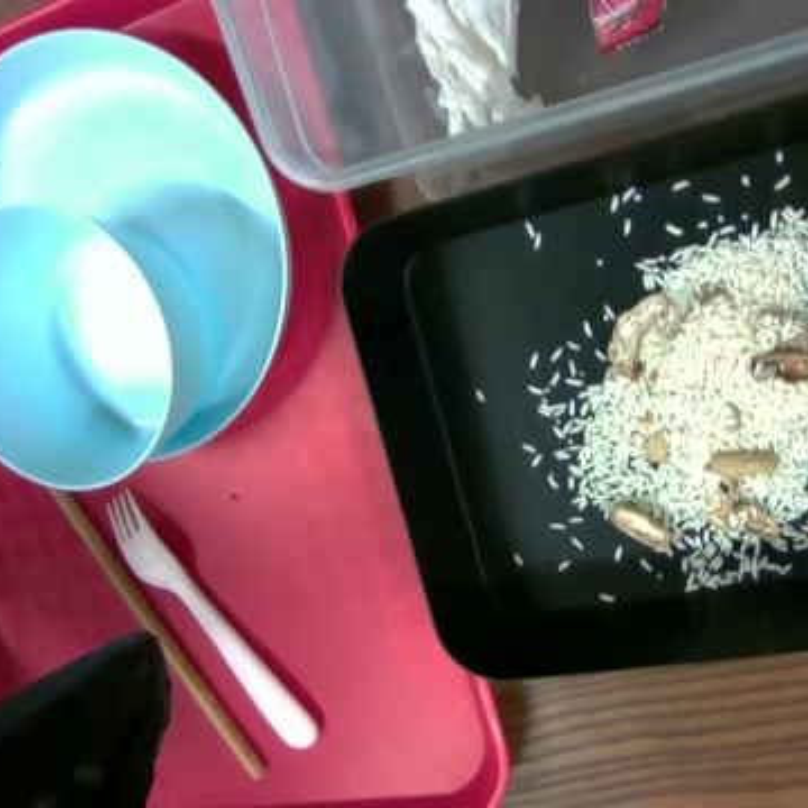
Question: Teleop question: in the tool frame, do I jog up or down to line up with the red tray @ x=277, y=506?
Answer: down

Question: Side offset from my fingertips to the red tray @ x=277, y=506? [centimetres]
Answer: 11.5 cm left

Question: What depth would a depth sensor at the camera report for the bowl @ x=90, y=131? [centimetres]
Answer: roughly 31.9 cm

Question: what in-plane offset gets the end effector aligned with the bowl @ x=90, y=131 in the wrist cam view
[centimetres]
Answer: 19.0 cm left, then 4.7 cm up

